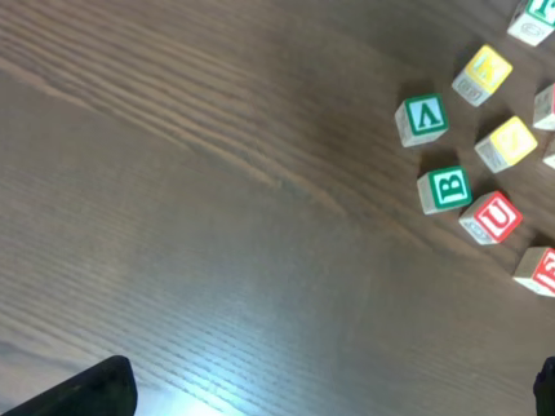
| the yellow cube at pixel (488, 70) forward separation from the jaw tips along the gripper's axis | 0.286 m |
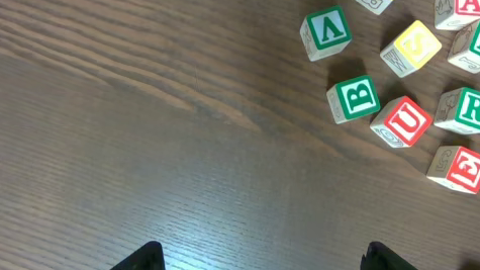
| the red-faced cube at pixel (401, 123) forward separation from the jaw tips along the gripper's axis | 0.169 m |
